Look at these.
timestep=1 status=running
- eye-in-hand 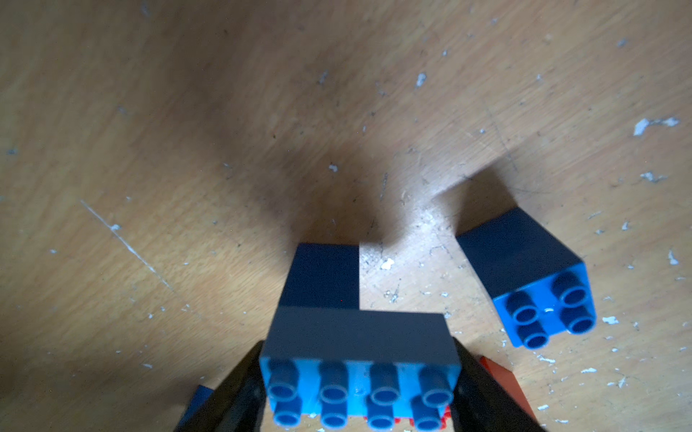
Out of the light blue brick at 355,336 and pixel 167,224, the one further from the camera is pixel 167,224.
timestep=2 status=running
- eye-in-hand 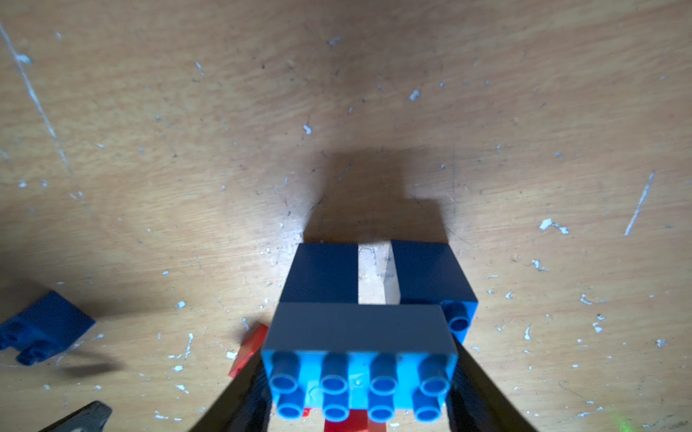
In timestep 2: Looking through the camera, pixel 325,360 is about 2.9 inches away.
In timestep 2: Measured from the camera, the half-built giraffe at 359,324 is 3.2 inches away.
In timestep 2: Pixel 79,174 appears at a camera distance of 4.6 inches.
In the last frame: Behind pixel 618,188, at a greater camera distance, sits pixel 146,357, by 2.7 inches.
